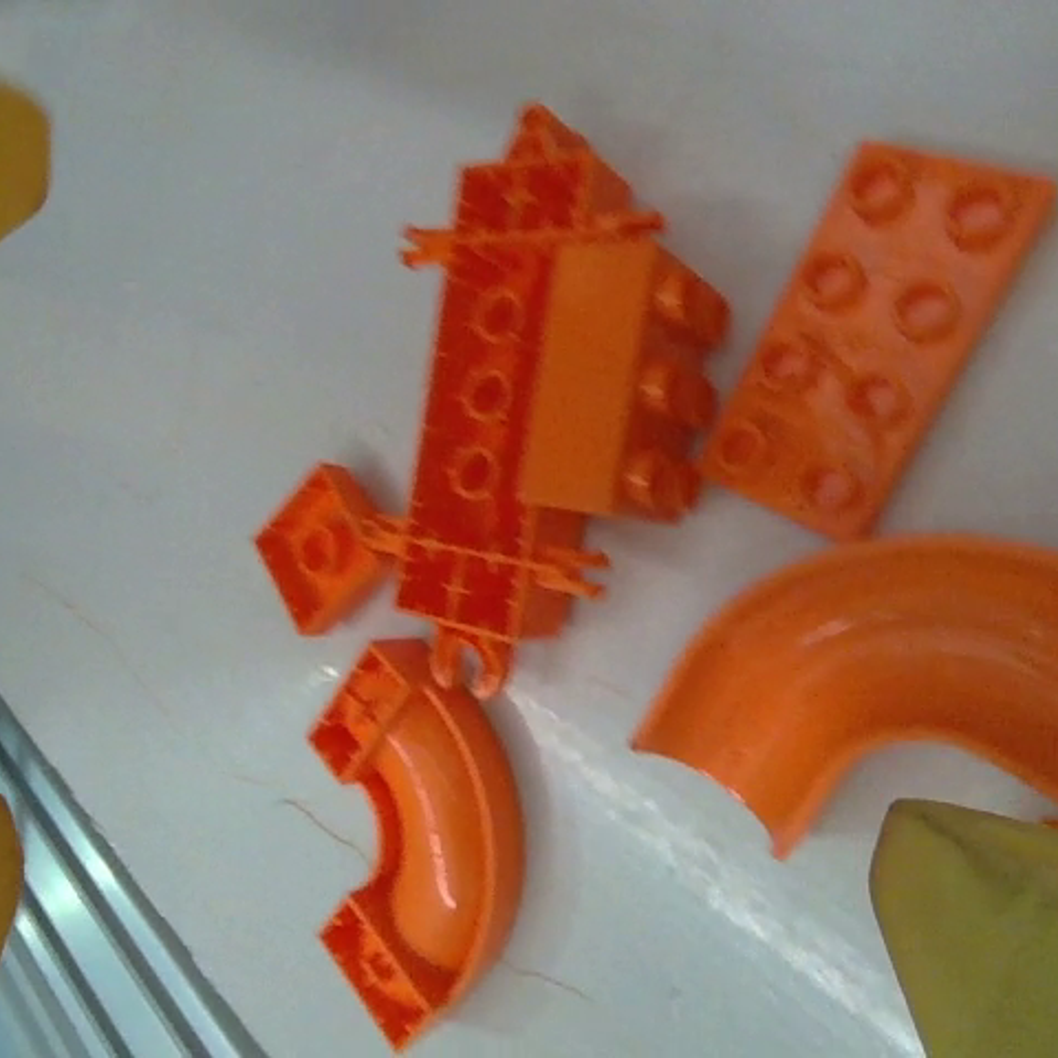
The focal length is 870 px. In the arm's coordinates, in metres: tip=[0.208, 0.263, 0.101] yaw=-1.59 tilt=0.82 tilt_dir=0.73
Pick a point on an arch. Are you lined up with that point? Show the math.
Arch: pixel (428, 884)
Going straight down, the gripper lands at: (695, 750)
Offset right in the image ≈ -0.061 m
Offset up in the image ≈ -0.035 m
Image right, in the arm's axes = (cos(yaw), sin(yaw)) = (cos(-1.59), sin(-1.59)) = (-0.019, -1.000)
Image up, in the arm's axes = (-sin(yaw), cos(yaw)) = (1.000, -0.019)
Move = offset right × image right + offset up × image up = -0.061 × (-0.019, -1.000) + (-0.035) × (1.000, -0.019) = (-0.034, 0.062) m
Target = tip + move = (0.208, 0.263) + (-0.034, 0.062) = (0.174, 0.325) m
Length of the move = √((-0.034)² + 0.062²) = 0.071 m
Lined up (within 0.02 m)? 0.071 ≥ 0.02, so no
